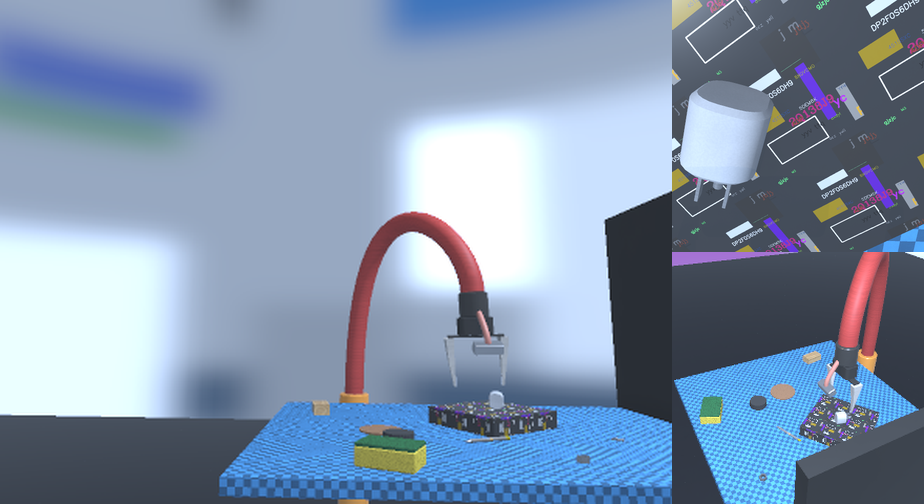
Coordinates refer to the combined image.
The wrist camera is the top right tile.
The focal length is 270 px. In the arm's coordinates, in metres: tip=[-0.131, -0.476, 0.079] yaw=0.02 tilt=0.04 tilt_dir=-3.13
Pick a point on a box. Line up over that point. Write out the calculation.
Box: pixel (836, 135)
Where the gripper would land: (804, 150)
Error right in the picture ≈ 0.016 m
Error up in the picture ≈ 0.010 m
Picture right, in the arm's axes = (cos(yaw), sin(yaw)) = (cos(0.02), sin(0.02)) = (1.000, 0.020)
Picture up, in the arm's axes = (-sin(yaw), cos(yaw)) = (-0.020, 1.000)
Move = error right * picture right + error up * picture up = 0.016 * (1.000, 0.020) + 0.010 * (-0.020, 1.000) = (0.016, 0.010) m
Target = tip + move = (-0.131, -0.476) + (0.016, 0.010) = (-0.115, -0.466) m
Length of the move = sqrt(0.016^2 + 0.010^2) = 0.019 m
Lined up already (within 0.02 m)? 0.019 < 0.02, so yes
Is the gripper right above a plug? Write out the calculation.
Plug: pixel (724, 134)
Where the gripper would land: (804, 150)
Error right in the picture ≈ -0.030 m
Error up in the picture ≈ 0.026 m
Picture right, in the arm's axes = (cos(yaw), sin(yaw)) = (cos(0.02), sin(0.02)) = (1.000, 0.020)
Picture up, in the arm's axes = (-sin(yaw), cos(yaw)) = (-0.020, 1.000)
Move = error right * picture right + error up * picture up = -0.030 * (1.000, 0.020) + 0.026 * (-0.020, 1.000) = (-0.031, 0.025) m
Target = tip + move = (-0.131, -0.476) + (-0.031, 0.025) = (-0.162, -0.451) m
Length of the move = sqrt((-0.031)^2 + 0.025^2) = 0.040 m
Lined up (within 0.02 m)? 0.040 >= 0.02, so no
